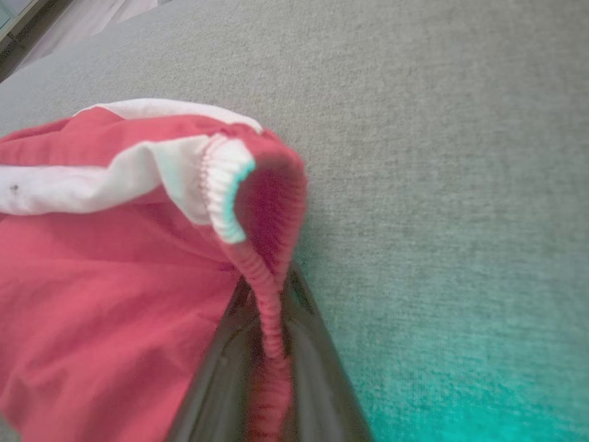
does the camera sit more than 4.9 cm from the spot at pixel (397, 370)
a) Yes b) No
-> a
For this image, is the spot at pixel (445, 139) less than 24 cm away from the camera?
a) No b) Yes
-> b
What's the z-distance of the spot at pixel (311, 304) from the camera?
a) 16.0 cm b) 33.2 cm c) 7.7 cm
-> c
What's the range from the camera to the spot at pixel (136, 409)?
a) 2.3 cm b) 14.1 cm c) 4.2 cm d) 7.7 cm
-> d
Is the spot at pixel (395, 272) nearer to the camera than the spot at pixel (246, 26), or the other way round?
a) the spot at pixel (246, 26) b) the spot at pixel (395, 272)
-> b
Compute the depth of the spot at pixel (529, 263) in camera coordinates.
a) 75.9 cm b) 8.1 cm c) 17.1 cm d) 36.1 cm
-> b
